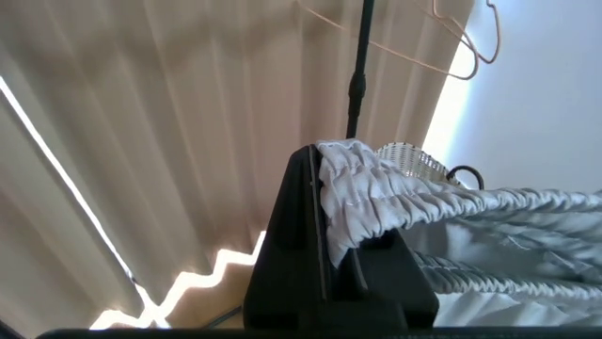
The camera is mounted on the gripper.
What's the distance to the point at column 560, row 183 from the camera position?
About 110.1 centimeters from the camera.
the point at column 166, row 214 vs the point at column 484, row 155, which is further away
The point at column 484, row 155 is deeper.
Range to the point at column 571, row 84?
100.0 centimeters, roughly.
